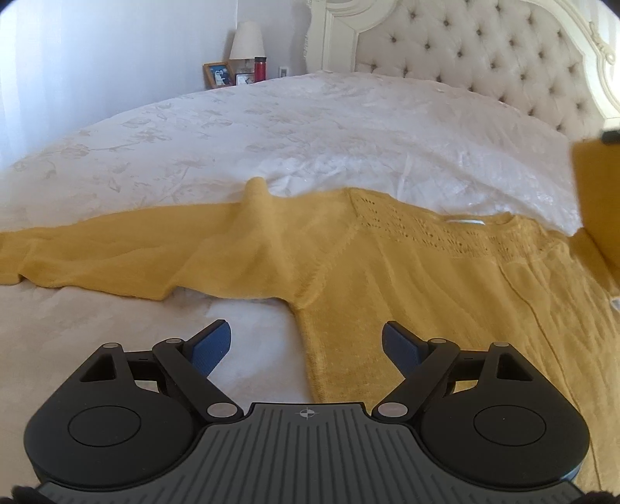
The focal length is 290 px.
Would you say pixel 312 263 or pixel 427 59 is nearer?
pixel 312 263

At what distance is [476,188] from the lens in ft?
1.248

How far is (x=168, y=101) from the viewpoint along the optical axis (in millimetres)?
542

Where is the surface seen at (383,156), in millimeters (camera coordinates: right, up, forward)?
(112, 158, 410)

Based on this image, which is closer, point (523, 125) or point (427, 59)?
point (523, 125)

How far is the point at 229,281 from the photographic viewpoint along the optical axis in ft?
0.604

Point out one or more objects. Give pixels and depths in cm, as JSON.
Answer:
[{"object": "white bed", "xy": [310, 128], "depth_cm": 48.3}]

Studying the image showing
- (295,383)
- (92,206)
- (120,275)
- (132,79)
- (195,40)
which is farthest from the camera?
(195,40)

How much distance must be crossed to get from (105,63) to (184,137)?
3.114 feet

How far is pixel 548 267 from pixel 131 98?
4.836 feet

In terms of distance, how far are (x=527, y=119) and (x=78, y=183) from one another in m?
1.253

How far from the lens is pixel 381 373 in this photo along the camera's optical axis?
151 mm

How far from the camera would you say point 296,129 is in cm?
47.0

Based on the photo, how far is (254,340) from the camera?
0.160m

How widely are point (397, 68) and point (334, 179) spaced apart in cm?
108.0

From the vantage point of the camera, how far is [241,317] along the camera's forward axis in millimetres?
171

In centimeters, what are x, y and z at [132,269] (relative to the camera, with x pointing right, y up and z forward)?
(-13.2, -0.6, 18.6)

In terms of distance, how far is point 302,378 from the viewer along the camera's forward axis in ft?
0.477
